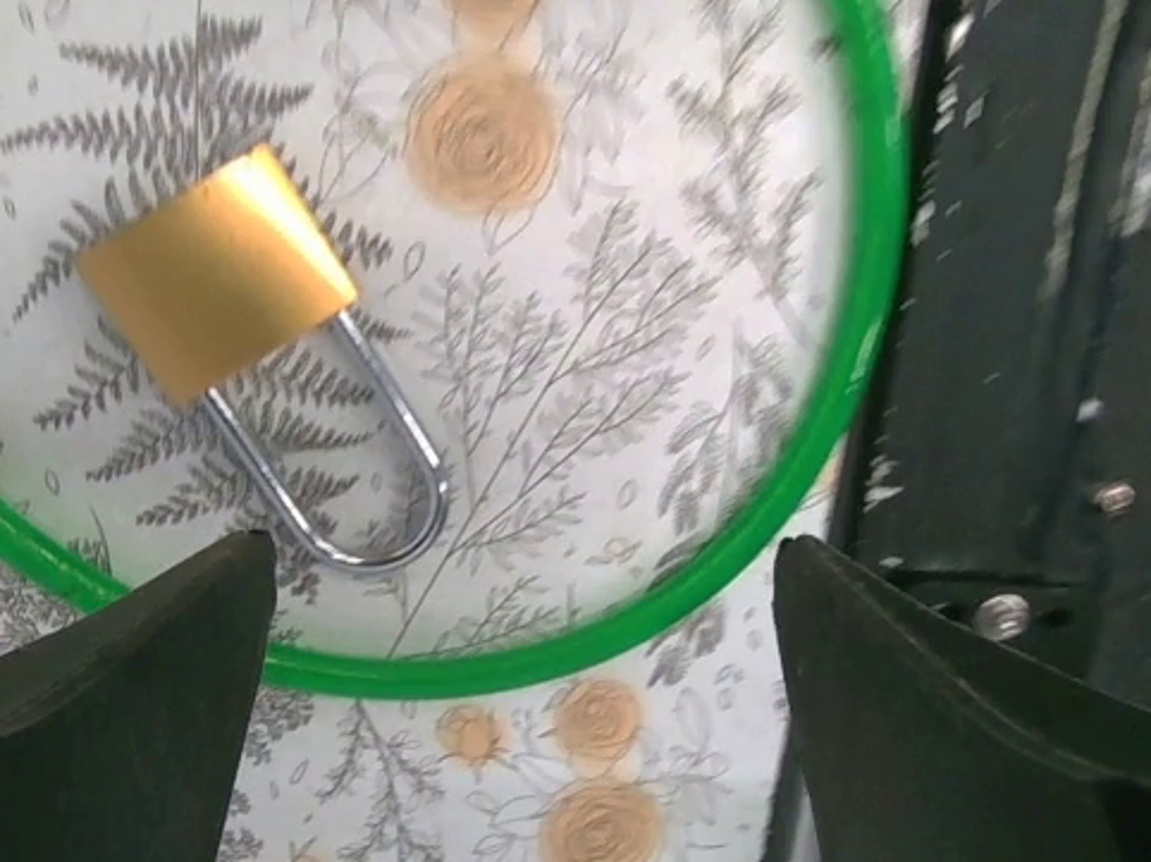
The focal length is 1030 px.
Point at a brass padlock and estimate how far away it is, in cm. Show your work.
Pixel: (220, 278)
Opposite edges: (170, 201), (391, 566)
Apparent size = √((391 − 170)² + (566 − 201)²) = 427 px
True size ≈ 11.5 cm
Depth = focal length × true size / apparent size = 1030 × 11.5 / 427 = 27.7 cm
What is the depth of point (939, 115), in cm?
28.0
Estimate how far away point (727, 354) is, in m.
0.290
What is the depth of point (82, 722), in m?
0.087
